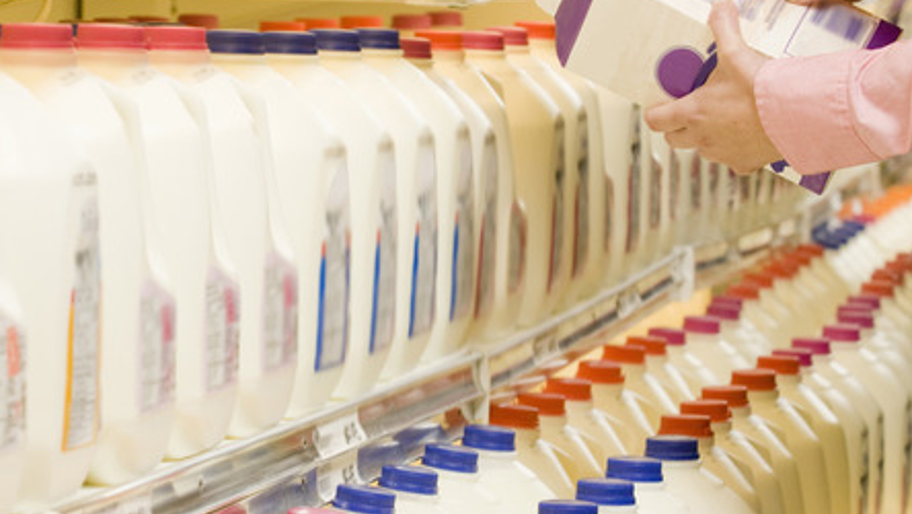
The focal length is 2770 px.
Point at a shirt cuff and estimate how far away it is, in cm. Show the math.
Position in the image: (812, 112)
Edges: (785, 58), (839, 167)
Size in the image = √((839 - 785)² + (167 - 58)²) = 122 px
Actual size ≈ 8.2 cm
Depth = focal length × actual size / size in the image = 2770 × 8.2 / 122 = 186.2 cm
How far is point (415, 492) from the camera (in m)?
1.76
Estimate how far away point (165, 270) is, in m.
1.52
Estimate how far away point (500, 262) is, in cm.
209.7
